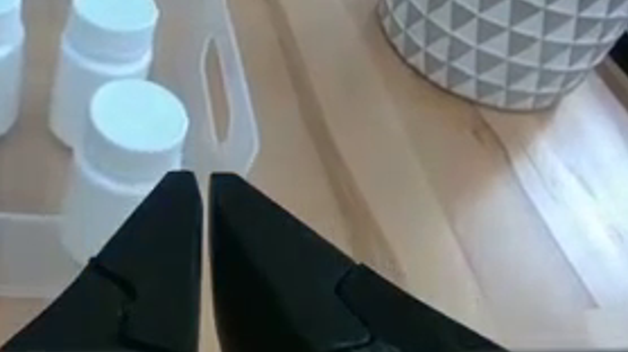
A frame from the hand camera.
Range to pixel column 281, row 280 (m)? Round it. Return JSON.
Answer:
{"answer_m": 0.08}
Range to pixel column 317, row 116 (m)? Round it. Return JSON.
Answer:
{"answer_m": 0.40}
Range to pixel column 114, row 143 (m)? Round it. Return JSON.
Answer:
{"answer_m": 0.24}
Range to pixel column 73, row 233 (m)? Round it. Return JSON.
Answer:
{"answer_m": 0.27}
Range to pixel column 507, row 251 (m)? Round it. Return JSON.
Answer:
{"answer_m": 0.38}
Range to pixel column 278, row 82 (m)? Round it. Return JSON.
Answer:
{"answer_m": 0.41}
does pixel column 416, row 177 exceed 1 metre in distance from the camera
Return JSON.
Answer:
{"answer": false}
Can you measure pixel column 73, row 233 to pixel column 278, row 82 (m)? Round it. Return JSON.
Answer:
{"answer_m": 0.18}
